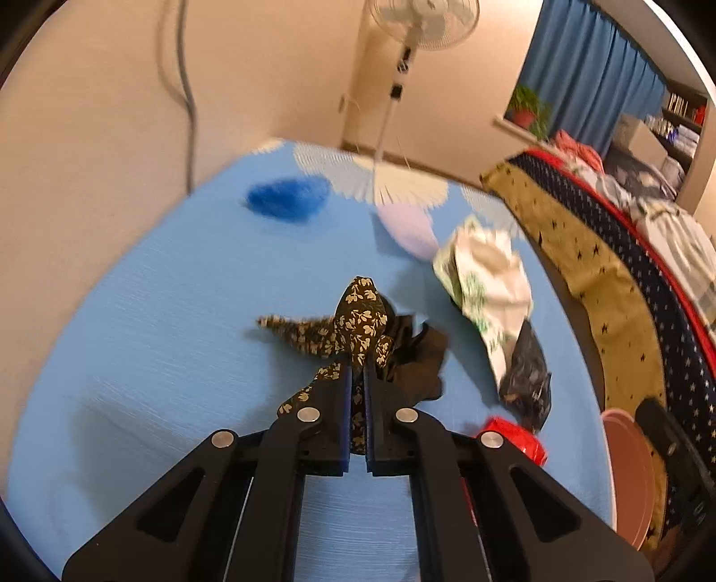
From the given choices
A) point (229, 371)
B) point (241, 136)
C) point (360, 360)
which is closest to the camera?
point (360, 360)

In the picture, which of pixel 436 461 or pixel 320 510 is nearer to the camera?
pixel 436 461

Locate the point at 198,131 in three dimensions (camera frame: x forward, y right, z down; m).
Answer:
(0.229, -0.177, -0.178)

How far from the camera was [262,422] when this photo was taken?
5.47 inches

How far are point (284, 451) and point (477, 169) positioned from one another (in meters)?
1.638

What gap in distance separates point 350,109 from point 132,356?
145.8 centimetres

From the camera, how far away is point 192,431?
0.121 metres

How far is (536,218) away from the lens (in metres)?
0.680

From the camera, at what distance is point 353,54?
809 mm

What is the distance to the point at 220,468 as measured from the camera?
0.052 m

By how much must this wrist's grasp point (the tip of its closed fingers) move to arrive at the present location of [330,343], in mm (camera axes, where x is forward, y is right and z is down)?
(13, -15, -8)

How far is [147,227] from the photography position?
20.6 cm

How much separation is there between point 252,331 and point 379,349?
10.1 cm

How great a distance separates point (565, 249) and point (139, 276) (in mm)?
791

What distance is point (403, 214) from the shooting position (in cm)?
31.0

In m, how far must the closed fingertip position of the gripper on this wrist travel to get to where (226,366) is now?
0.087

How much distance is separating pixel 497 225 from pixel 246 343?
1.283 feet

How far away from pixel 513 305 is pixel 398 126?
1343 mm

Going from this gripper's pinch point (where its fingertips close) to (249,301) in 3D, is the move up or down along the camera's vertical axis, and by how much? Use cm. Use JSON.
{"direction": "up", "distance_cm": 2.8}

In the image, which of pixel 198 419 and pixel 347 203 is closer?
pixel 198 419

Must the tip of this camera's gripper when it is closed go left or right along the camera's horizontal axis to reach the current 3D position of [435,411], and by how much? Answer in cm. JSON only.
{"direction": "right", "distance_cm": 5.1}

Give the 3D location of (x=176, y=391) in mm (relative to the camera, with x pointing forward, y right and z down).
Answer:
(132, -110, 60)

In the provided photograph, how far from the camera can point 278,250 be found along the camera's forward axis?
240 mm

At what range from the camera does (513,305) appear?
0.219 meters

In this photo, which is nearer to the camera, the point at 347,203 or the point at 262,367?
the point at 262,367

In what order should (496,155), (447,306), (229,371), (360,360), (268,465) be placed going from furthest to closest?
1. (496,155)
2. (447,306)
3. (229,371)
4. (360,360)
5. (268,465)

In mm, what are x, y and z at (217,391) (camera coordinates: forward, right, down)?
(143, -85, 59)
